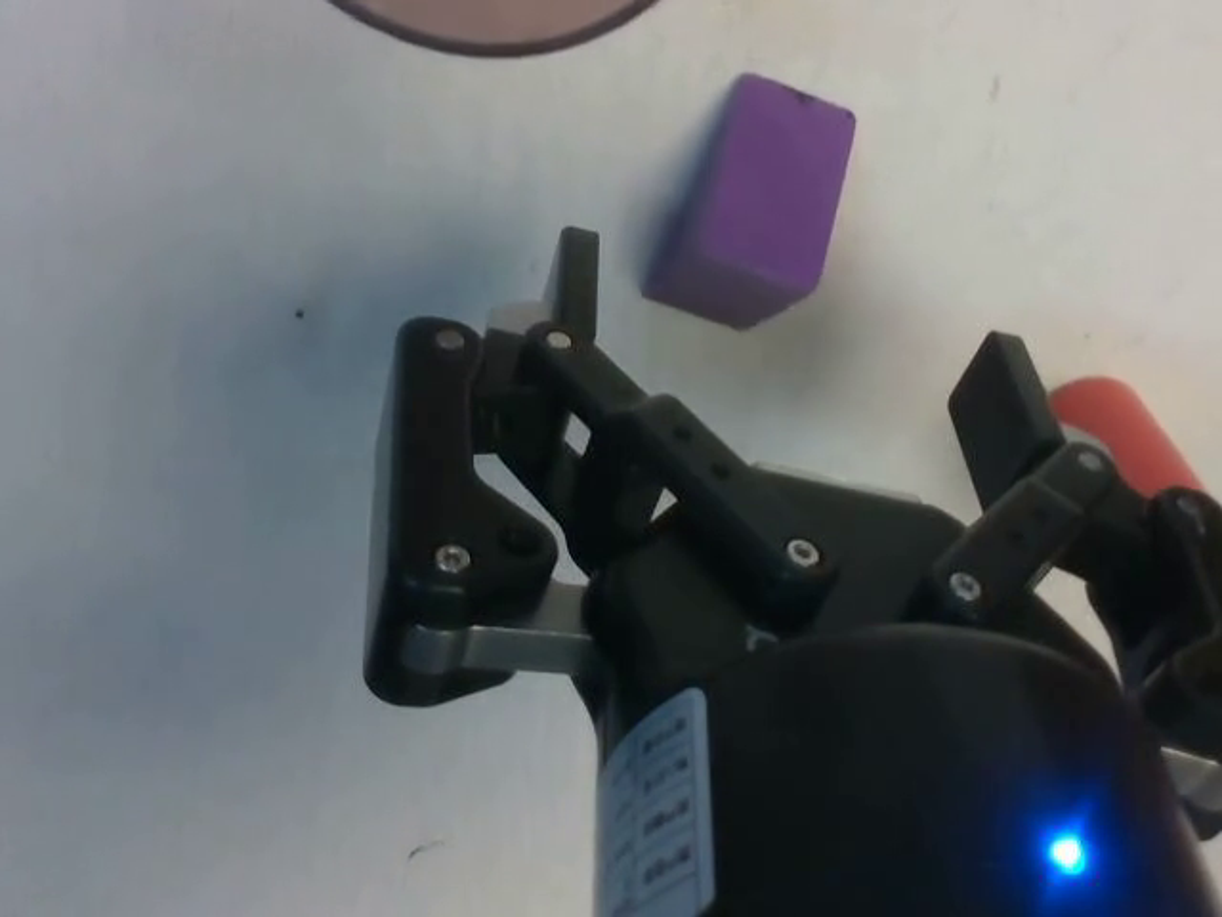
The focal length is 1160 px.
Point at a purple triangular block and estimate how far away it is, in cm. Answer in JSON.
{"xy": [751, 197], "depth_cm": 24.5}
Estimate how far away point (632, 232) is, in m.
0.275
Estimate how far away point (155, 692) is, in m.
0.366
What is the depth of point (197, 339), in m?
0.287
